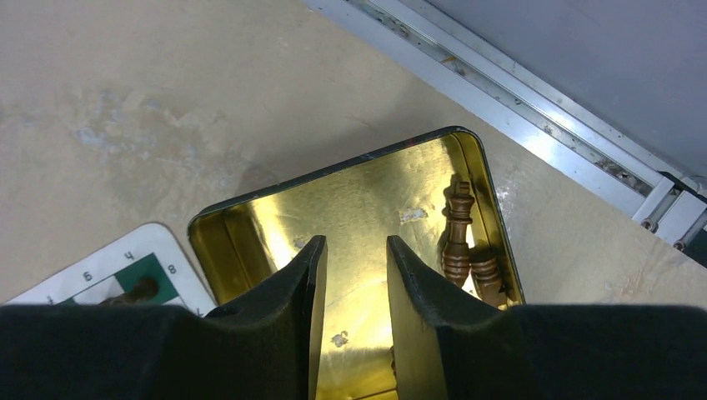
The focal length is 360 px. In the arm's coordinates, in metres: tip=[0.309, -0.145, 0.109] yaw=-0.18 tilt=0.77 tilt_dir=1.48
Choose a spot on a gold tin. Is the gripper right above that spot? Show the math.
Gold tin: at (372, 197)
Where the gripper would land: (369, 209)
Error right in the image ≈ 0.002 m
Error up in the image ≈ 0.008 m
Image right, in the arm's axes = (cos(yaw), sin(yaw)) = (cos(-0.18), sin(-0.18)) = (0.984, -0.179)
Image up, in the arm's axes = (-sin(yaw), cos(yaw)) = (0.179, 0.984)
Move = error right × image right + error up × image up = 0.002 × (0.984, -0.179) + 0.008 × (0.179, 0.984) = (0.003, 0.008) m
Goal = tip + move = (0.309, -0.145) + (0.003, 0.008) = (0.312, -0.137) m
Distance to move = √(0.003² + 0.008²) = 0.009 m
Lined up (within 0.02 m)? 0.009 < 0.02, so yes
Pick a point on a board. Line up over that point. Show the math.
Board: at (146, 254)
Where the gripper would land: (369, 209)
Error right in the image ≈ -0.162 m
Error up in the image ≈ -0.033 m
Image right, in the arm's axes = (cos(yaw), sin(yaw)) = (cos(-0.18), sin(-0.18)) = (0.984, -0.179)
Image up, in the arm's axes = (-sin(yaw), cos(yaw)) = (0.179, 0.984)
Move = error right × image right + error up × image up = -0.162 × (0.984, -0.179) + (-0.033) × (0.179, 0.984) = (-0.165, -0.003) m
Goal = tip + move = (0.309, -0.145) + (-0.165, -0.003) = (0.144, -0.148) m
Distance to move = √((-0.165)² + (-0.003)²) = 0.165 m
Lined up already (within 0.02 m)? 0.165 ≥ 0.02, so no
